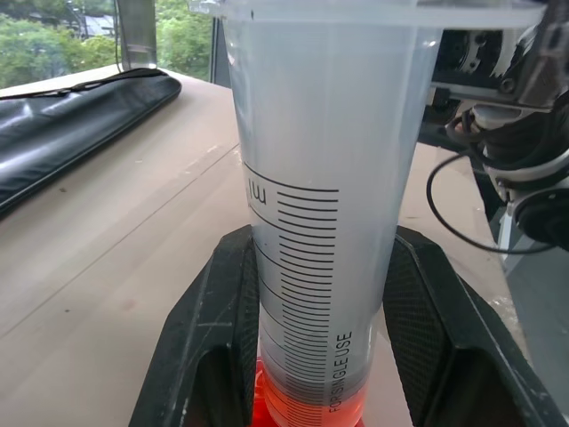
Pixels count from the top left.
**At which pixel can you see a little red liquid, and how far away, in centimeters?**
(x=302, y=407), 9.7 cm

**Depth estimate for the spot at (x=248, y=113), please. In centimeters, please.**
6.3 cm

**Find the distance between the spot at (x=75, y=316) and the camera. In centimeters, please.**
20.5 cm

